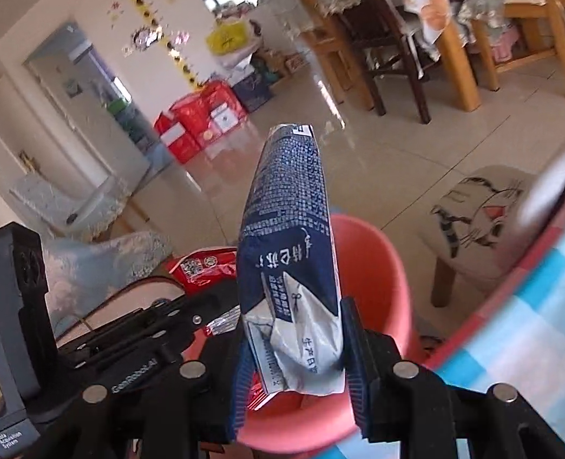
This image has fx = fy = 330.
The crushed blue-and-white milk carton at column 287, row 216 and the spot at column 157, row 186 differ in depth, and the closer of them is the crushed blue-and-white milk carton at column 287, row 216.
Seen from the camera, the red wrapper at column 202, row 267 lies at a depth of 0.21 m.
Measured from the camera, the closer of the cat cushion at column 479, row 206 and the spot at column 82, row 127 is the cat cushion at column 479, row 206.
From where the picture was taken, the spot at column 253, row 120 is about 2.76 m away.
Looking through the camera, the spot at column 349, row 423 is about 0.18 m away.
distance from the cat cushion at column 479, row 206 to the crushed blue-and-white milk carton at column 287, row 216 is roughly 0.54 m
